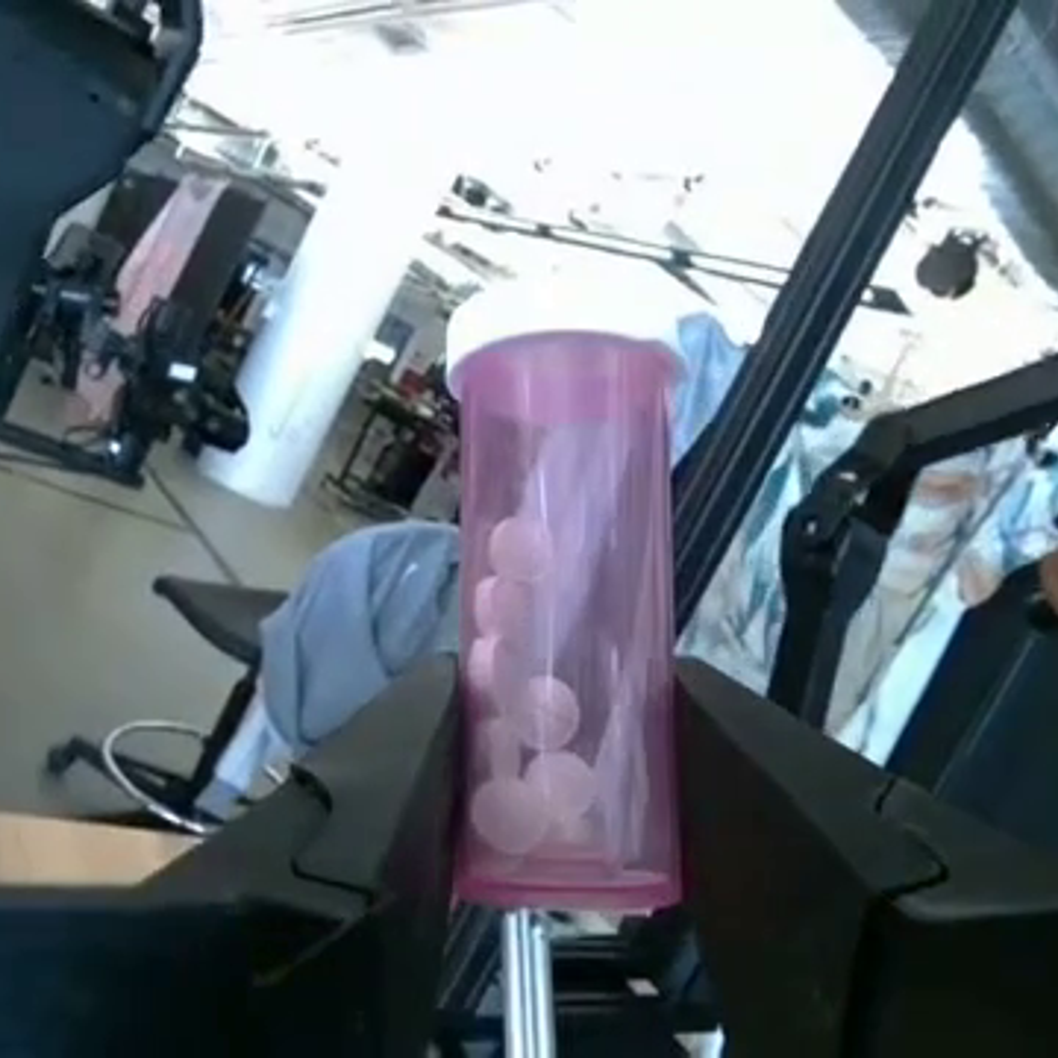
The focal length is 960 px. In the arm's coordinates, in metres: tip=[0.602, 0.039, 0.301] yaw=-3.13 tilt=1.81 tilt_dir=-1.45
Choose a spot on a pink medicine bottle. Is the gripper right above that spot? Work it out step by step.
Pink medicine bottle: at (565, 615)
Spot straight below the gripper: (576, 702)
Offset right in the image ≈ -0.007 m
Offset up in the image ≈ -0.013 m (as if seen from straight overhead; perspective puts the point's pixel above the landing spot)
Image right, in the arm's axes = (cos(yaw), sin(yaw)) = (cos(-3.13), sin(-3.13)) = (-1.000, -0.012)
Image up, in the arm's axes = (-sin(yaw), cos(yaw)) = (0.012, -1.000)
Move = offset right * image right + offset up * image up = -0.007 * (-1.000, -0.012) + (-0.013) * (0.012, -1.000) = (0.007, 0.013) m
New position = tip + move = (0.602, 0.039) + (0.007, 0.013) = (0.609, 0.052) m
Length of the move = sqrt(0.007^2 + 0.013^2) = 0.015 m
Lined up (within 0.02 m)? 0.015 < 0.02, so yes
